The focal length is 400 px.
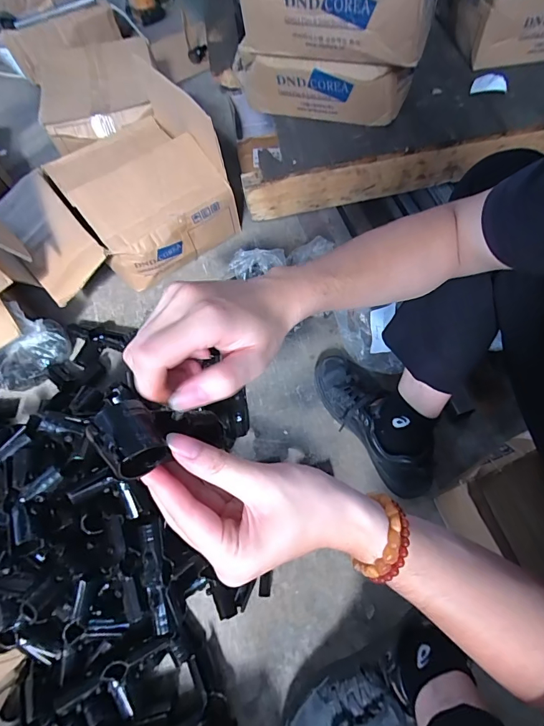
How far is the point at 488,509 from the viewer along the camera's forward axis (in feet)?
1.648

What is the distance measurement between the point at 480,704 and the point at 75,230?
0.944 m

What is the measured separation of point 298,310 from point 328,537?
158mm

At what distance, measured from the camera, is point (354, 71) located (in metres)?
0.715

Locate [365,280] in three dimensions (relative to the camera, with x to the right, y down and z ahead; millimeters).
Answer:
(82, -71, 336)

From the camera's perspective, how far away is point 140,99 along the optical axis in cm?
101.9

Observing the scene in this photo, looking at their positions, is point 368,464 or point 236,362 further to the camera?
point 368,464

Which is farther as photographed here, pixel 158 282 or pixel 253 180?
pixel 158 282

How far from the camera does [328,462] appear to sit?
2.234ft

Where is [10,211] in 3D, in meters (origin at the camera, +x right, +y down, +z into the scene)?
(-0.543, -0.321, 0.898)

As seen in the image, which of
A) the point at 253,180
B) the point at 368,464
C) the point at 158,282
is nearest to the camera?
the point at 368,464

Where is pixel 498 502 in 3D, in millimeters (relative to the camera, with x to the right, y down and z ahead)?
(301, 183, 508)

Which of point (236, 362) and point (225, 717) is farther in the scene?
point (225, 717)

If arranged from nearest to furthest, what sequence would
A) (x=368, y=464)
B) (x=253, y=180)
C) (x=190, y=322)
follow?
(x=190, y=322) < (x=368, y=464) < (x=253, y=180)

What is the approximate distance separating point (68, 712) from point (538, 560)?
0.592 metres

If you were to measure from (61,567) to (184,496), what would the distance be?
38.0 centimetres

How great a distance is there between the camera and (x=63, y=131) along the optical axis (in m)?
1.016

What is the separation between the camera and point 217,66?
119.6 cm

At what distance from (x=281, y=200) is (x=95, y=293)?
452 millimetres

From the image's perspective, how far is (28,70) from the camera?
1343mm

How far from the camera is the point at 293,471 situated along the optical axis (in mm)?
258

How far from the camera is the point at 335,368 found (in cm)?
71.5

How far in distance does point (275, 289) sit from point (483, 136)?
2.523 feet
